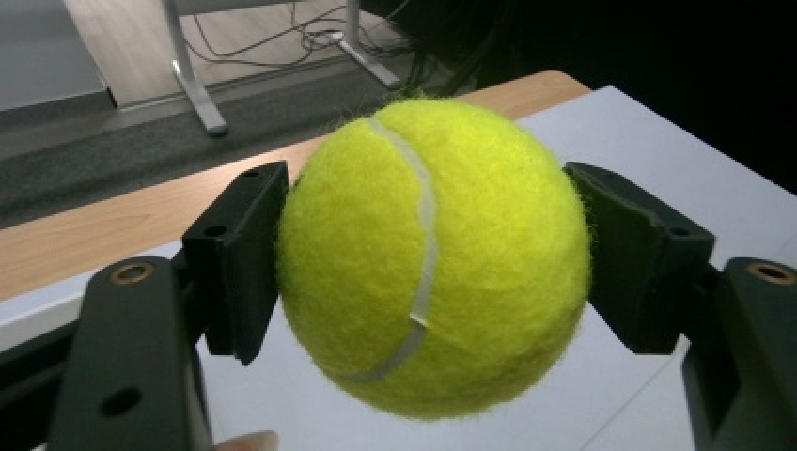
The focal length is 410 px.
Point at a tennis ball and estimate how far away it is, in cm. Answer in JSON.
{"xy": [433, 245], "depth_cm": 7.1}
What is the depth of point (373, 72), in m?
1.923
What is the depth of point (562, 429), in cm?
27.8
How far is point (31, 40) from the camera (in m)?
1.304
